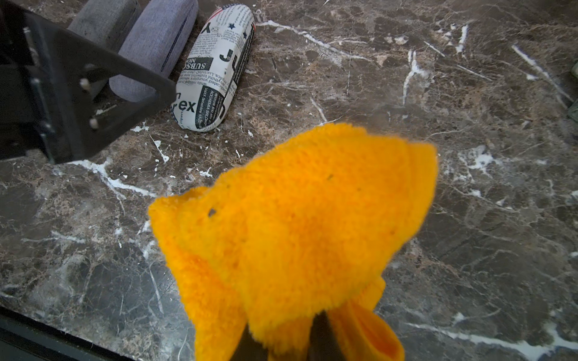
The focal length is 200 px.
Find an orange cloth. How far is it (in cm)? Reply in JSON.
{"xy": [280, 243], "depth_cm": 6.3}
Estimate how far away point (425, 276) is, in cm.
19.4
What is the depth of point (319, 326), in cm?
6.4
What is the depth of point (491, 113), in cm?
22.2
